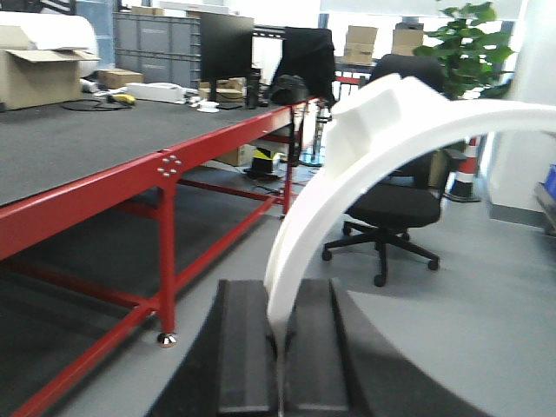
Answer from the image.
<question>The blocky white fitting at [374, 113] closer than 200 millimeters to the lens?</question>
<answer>yep</answer>
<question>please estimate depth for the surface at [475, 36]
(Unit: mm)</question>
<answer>The surface at [475, 36] sits about 3092 millimeters away.</answer>
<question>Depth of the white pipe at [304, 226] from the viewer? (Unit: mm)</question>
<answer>I'd say 88 millimeters.</answer>
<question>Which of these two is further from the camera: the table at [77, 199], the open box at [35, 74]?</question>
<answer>The open box is more distant.</answer>
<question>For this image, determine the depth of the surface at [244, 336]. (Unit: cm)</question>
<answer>The camera is 8.8 centimeters from the surface at [244, 336].</answer>
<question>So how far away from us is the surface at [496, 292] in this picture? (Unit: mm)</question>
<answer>Close to 2107 millimeters.</answer>
